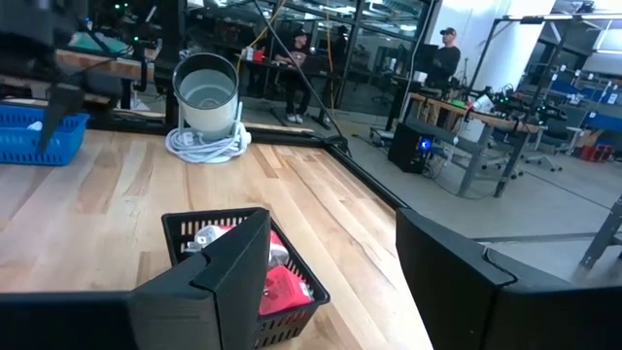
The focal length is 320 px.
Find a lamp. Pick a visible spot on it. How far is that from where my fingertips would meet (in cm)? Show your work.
Where the fingertips would meet: at (340, 228), depth ≈ 10.9 cm
Lamp: at (215, 140), depth ≈ 62.0 cm
Ahead = object depth - fingertip depth = 62.0 - 10.9 = 51.1 cm
Right of the fingertips ≈ -19.7 cm
Down from the fingertips ≈ -8.6 cm
Distance = sqrt(ahead^2 + right^2 + down^2) = sqrt(51.1^2 + (-19.7)^2 + (-8.6)^2) = 55.4 cm
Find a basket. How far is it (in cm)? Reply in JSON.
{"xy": [282, 325], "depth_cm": 25.4}
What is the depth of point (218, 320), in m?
0.062
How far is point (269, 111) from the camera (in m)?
4.180
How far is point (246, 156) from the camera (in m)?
0.680
